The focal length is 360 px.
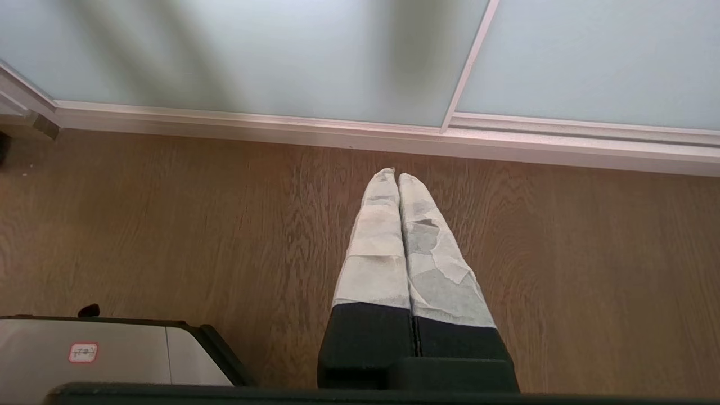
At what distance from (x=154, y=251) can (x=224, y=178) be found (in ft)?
0.646

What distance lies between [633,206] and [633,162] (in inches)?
3.65

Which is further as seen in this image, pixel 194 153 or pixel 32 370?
pixel 194 153

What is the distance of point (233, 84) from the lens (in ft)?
2.096

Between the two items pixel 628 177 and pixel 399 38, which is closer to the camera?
pixel 399 38

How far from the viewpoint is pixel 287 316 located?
673mm

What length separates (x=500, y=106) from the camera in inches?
24.98

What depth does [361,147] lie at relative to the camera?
78.6cm

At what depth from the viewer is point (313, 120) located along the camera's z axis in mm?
728

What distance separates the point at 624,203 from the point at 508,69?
44.8 centimetres

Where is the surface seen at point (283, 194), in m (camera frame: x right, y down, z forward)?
(-0.162, -0.018, 0.756)

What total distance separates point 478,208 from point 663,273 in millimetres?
389

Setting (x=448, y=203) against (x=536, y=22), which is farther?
(x=448, y=203)

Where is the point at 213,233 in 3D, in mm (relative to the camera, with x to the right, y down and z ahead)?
(-297, 61, 725)

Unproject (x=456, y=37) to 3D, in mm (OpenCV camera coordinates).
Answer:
(131, -229, 499)

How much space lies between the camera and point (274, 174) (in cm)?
77.2

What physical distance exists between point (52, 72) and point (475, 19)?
72.2cm

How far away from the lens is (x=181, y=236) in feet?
2.366

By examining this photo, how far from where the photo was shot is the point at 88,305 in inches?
26.53

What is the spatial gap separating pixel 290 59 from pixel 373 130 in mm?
230

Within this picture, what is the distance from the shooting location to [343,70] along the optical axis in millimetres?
582
